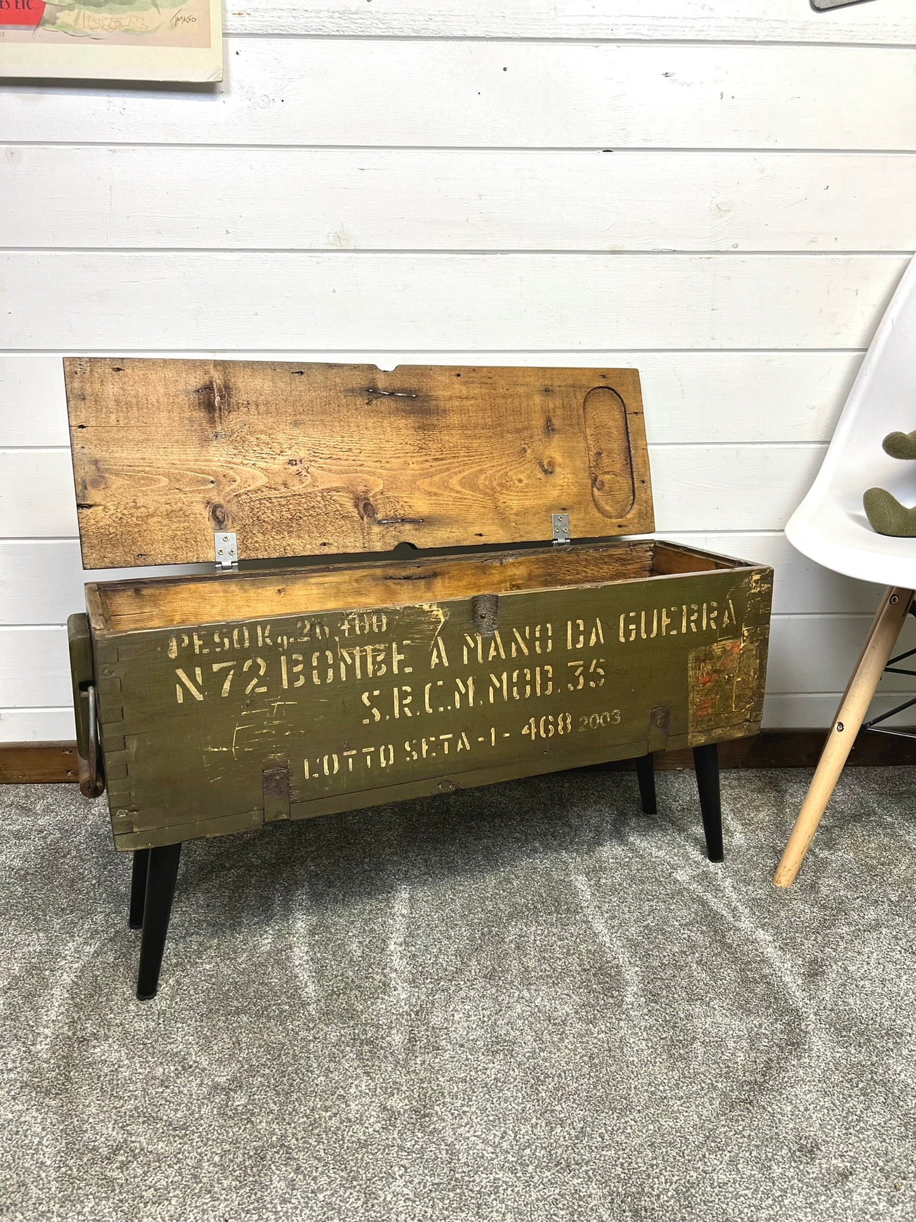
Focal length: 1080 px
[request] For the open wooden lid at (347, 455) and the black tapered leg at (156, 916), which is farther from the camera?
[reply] The open wooden lid is farther.
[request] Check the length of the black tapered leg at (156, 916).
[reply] 0.6 feet or so.
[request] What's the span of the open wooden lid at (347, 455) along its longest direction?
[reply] 2.5 feet end to end.
